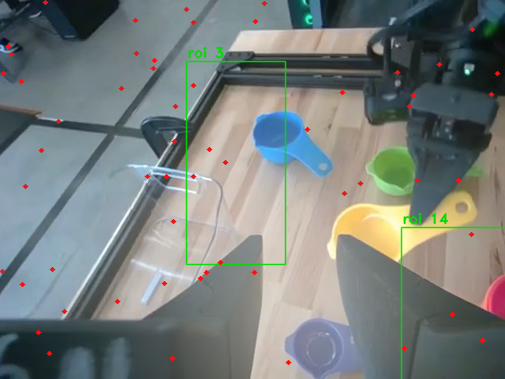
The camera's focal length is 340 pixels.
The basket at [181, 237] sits 0.493 m from the camera.
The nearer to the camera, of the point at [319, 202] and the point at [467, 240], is the point at [467, 240].
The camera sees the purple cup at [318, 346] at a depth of 0.351 m.
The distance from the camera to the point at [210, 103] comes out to 0.651 m.
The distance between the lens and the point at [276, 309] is 0.395 m.
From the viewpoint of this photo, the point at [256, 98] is 0.635 m away.
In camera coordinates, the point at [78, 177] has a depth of 2.089 m.
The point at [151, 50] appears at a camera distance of 2.871 m.
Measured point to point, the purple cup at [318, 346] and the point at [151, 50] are 2.983 m apart.
